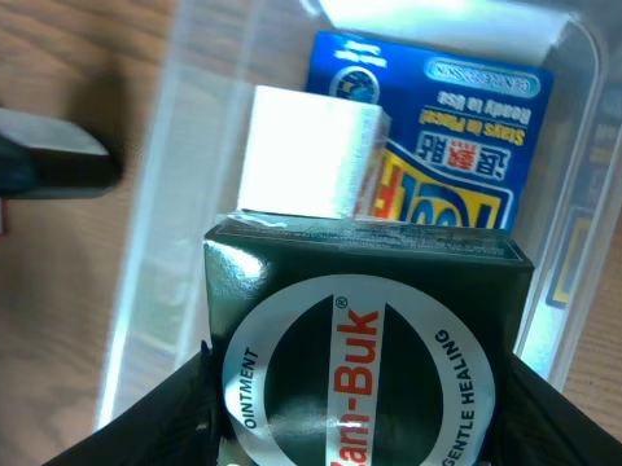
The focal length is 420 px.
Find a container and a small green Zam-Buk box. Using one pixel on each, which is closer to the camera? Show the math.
Container: at (599, 40), depth: about 18.6 cm
Small green Zam-Buk box: at (366, 310), depth: about 7.6 cm
Comparison: 7.6 < 18.6
Closer: small green Zam-Buk box
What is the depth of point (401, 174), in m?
0.177
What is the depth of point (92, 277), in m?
0.258
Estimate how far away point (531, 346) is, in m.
0.203
